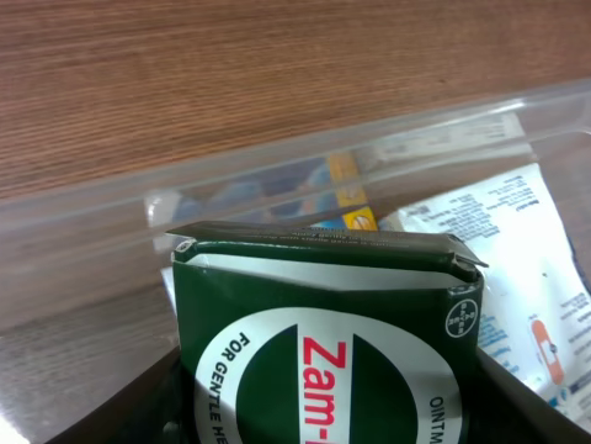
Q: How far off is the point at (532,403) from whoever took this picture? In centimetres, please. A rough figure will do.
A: around 6cm
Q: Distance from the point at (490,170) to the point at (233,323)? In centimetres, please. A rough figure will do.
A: around 19cm
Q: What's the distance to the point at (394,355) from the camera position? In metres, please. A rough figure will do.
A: around 0.07m
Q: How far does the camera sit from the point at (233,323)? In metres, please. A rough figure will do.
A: around 0.07m
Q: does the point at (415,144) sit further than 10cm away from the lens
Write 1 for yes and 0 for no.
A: 1
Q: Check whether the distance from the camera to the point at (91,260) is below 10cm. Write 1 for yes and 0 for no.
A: 0
